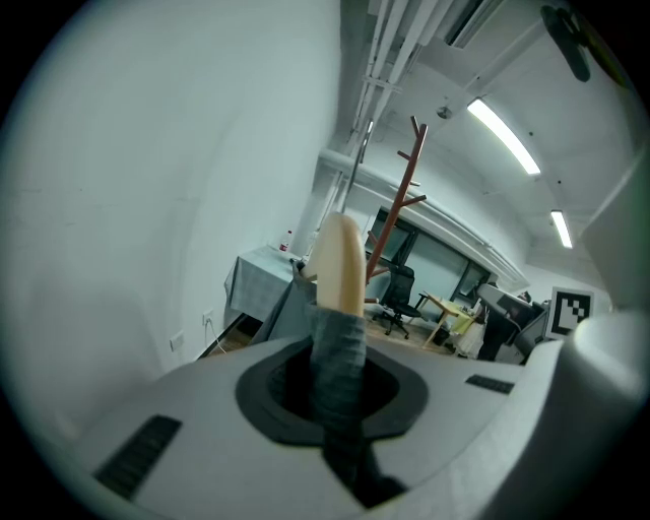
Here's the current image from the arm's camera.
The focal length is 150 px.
**Question:** For the spot at pixel (457, 258) and the spot at pixel (260, 310), whose distance to the camera is larger? Reply in plain English.
**Answer:** In terms of distance to the camera, between the spot at pixel (457, 258) and the spot at pixel (260, 310) the larger belongs to the spot at pixel (457, 258).

**Question:** Which one is deeper in the image, the spot at pixel (459, 312) or the spot at pixel (449, 290)? Reply in plain English.
**Answer:** Of the spot at pixel (449, 290) and the spot at pixel (459, 312), the camera is farther from the spot at pixel (449, 290).

**Question:** How much distance lies between the spot at pixel (402, 226) and the spot at pixel (244, 133), point to point, in metres? Reply in plain English.
**Answer:** Measured point to point, the spot at pixel (402, 226) and the spot at pixel (244, 133) are 2.52 m apart.

**Question:** Can you tell how far the spot at pixel (402, 226) is from the camera, in metres? Reply in plain English.
**Answer:** From where the picture was taken, the spot at pixel (402, 226) is about 2.39 m away.

**Question:** What is the Euclidean distance between the spot at pixel (187, 239) and the spot at pixel (260, 310), in metres? Reply in plain English.
**Answer:** distance from the spot at pixel (187, 239) to the spot at pixel (260, 310) is roughly 0.62 m

